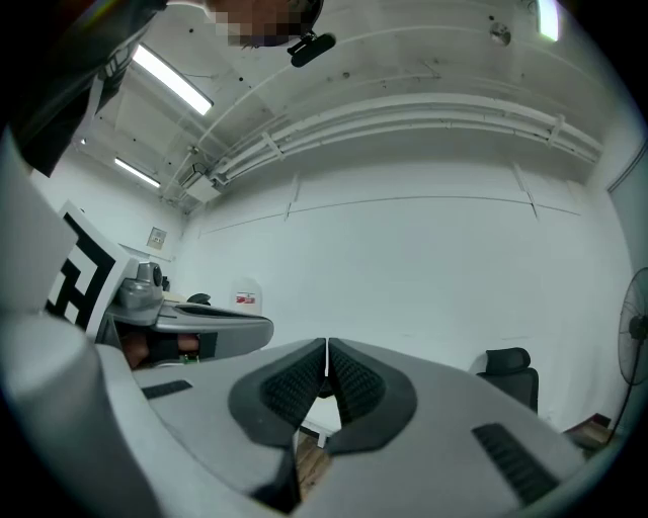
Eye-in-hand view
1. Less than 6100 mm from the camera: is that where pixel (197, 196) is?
yes
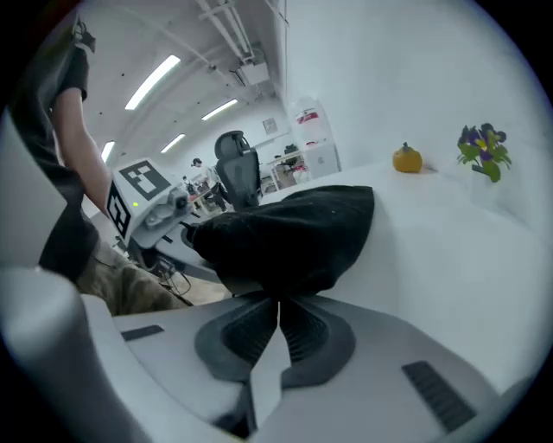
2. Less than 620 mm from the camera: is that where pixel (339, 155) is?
no
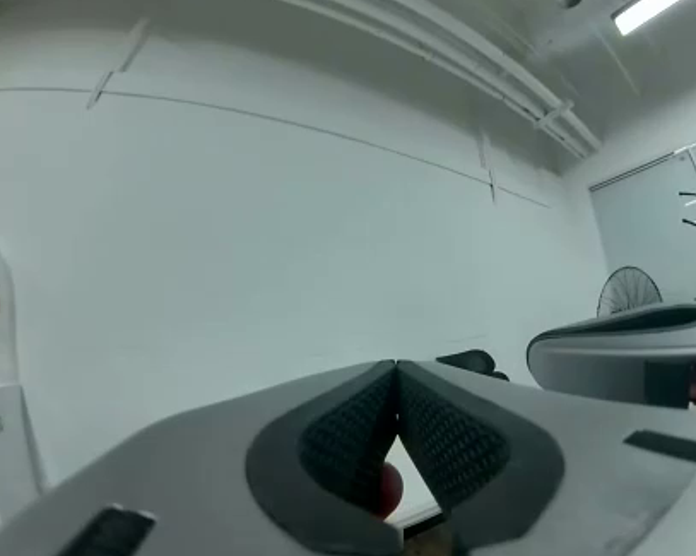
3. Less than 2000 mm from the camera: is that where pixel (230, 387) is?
yes
